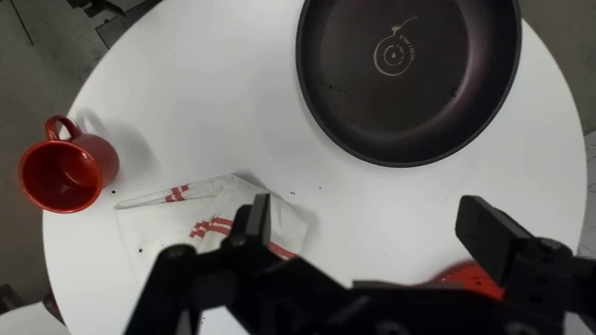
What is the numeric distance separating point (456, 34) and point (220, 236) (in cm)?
45.1

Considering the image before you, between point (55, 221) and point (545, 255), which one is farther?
point (55, 221)

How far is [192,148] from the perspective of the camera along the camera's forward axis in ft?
1.606

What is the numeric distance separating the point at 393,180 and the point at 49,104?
1169mm

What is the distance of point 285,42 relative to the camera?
1.541ft

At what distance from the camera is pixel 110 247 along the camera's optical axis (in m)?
0.510

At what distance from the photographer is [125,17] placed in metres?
1.010

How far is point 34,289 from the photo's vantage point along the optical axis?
1293mm

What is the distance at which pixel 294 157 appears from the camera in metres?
0.513

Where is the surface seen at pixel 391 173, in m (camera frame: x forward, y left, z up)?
(0.543, -0.148, -0.009)

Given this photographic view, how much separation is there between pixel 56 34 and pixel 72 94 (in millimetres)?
189

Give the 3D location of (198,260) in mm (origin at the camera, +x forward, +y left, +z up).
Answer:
(107, 31, -29)

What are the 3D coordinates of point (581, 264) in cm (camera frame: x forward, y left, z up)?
(11.4, -9.4, -3.2)

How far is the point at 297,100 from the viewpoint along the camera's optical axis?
19.37 inches

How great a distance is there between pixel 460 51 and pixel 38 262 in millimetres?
1519

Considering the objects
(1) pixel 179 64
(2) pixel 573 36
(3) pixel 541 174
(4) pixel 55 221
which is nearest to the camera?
(1) pixel 179 64

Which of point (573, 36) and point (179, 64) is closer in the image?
point (179, 64)

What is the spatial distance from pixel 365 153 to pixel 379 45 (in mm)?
158

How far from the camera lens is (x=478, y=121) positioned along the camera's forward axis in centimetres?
49.7

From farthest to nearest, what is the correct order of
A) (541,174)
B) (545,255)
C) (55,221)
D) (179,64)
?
(541,174) > (55,221) > (179,64) > (545,255)

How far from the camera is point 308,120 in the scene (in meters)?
0.502

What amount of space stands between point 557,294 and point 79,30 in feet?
4.426

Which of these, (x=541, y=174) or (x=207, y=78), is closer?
(x=207, y=78)
